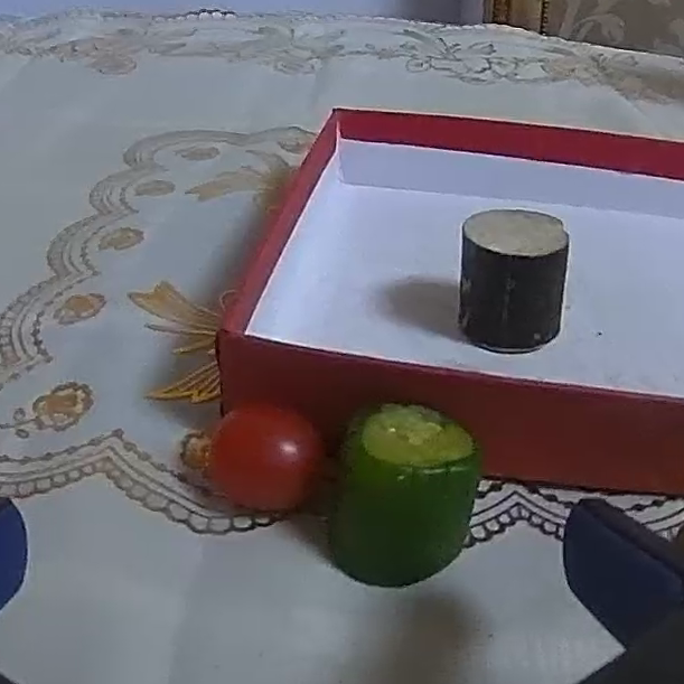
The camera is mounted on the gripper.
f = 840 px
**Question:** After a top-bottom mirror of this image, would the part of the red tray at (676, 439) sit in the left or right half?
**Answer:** Right

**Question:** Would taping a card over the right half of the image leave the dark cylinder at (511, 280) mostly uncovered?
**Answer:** No

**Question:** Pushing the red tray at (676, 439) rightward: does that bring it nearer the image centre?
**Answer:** No

